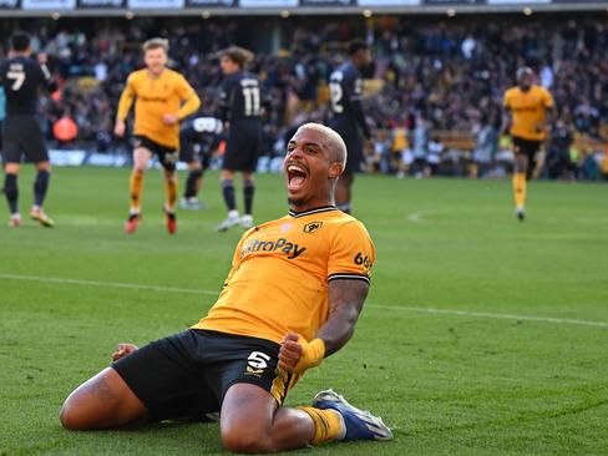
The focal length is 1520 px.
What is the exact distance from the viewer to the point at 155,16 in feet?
211

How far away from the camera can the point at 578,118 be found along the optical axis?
47.5 meters

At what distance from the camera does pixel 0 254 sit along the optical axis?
16.2m

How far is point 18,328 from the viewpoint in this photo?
34.3ft

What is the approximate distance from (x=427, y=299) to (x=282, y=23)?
164ft

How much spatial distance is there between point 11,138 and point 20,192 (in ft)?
33.7

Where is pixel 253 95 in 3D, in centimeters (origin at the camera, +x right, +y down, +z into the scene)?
(-71, -187, 2135)

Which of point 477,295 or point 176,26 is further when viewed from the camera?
point 176,26

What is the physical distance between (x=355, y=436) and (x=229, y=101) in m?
14.8

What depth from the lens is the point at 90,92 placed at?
58.8 m

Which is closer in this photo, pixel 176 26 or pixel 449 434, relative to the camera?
pixel 449 434

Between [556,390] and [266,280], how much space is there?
220 centimetres

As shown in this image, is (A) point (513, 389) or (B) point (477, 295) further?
(B) point (477, 295)

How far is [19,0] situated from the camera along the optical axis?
2513 inches

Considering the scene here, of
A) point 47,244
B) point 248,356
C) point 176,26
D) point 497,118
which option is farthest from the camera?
point 176,26

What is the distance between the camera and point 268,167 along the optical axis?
48926 mm

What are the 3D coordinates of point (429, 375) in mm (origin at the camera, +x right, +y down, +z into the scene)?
(727, 857, 8796)

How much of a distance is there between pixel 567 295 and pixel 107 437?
7.39 meters

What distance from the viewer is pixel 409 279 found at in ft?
48.1

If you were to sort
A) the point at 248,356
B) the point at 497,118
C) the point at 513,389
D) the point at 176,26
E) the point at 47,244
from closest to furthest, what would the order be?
the point at 248,356
the point at 513,389
the point at 47,244
the point at 497,118
the point at 176,26

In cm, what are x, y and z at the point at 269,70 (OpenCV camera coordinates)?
(-127, -583, 5615)

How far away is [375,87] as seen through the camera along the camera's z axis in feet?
180

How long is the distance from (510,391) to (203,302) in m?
4.58
